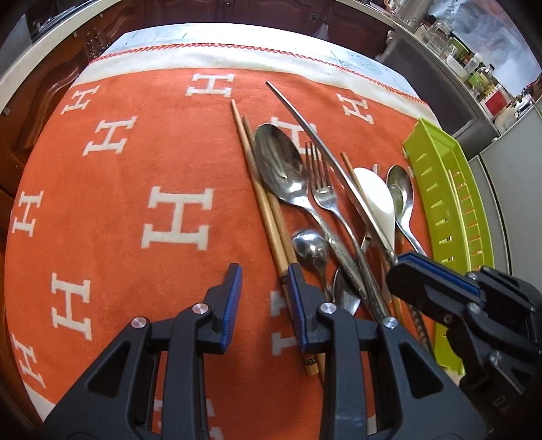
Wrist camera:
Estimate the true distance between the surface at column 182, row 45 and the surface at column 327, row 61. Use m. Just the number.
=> 0.230
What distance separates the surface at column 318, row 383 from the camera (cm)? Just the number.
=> 10.9
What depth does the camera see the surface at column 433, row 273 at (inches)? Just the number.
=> 2.9
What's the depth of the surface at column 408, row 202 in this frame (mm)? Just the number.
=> 177
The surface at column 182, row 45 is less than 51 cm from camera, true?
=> Yes.
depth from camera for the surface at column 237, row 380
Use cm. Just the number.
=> 10.2
